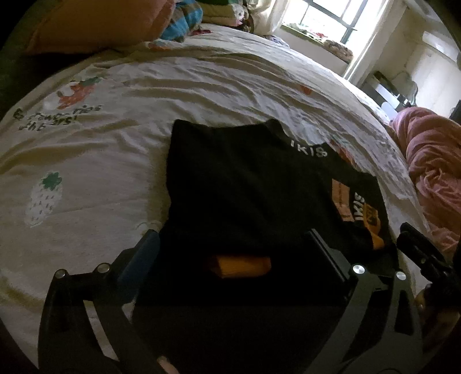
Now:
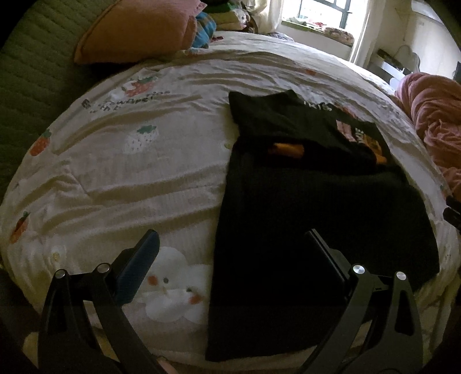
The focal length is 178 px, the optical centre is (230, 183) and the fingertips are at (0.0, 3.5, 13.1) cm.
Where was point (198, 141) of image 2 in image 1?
[105, 222]
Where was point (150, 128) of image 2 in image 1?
[55, 180]
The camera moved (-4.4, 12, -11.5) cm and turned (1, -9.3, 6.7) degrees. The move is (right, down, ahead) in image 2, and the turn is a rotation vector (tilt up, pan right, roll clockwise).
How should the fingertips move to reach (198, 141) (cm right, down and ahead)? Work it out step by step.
Match in image 1: (105, 222)
Lens distortion: too large to triangulate
Estimated depth ≈ 27.0 cm
Right of the camera ≈ -4.9 cm
Down from the camera ≈ -6.6 cm
From the fingertips = (right, down, depth) − fingertips = (-4.9, -6.6, 27.0) − (0.0, 3.5, 13.1) = (-4.9, -10.1, 13.9) cm
Between the fingers? no
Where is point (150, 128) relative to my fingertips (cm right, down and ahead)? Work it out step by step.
Match in image 1: (55, 180)
Lens distortion: too large to triangulate
Estimated depth ≈ 28.1 cm
Right of the camera ≈ -14.1 cm
Down from the camera ≈ -9.8 cm
From the fingertips = (right, down, depth) − fingertips = (-14.1, -9.8, 28.1) − (0.0, 3.5, 13.1) = (-14.1, -13.3, 15.0) cm
Between the fingers? no
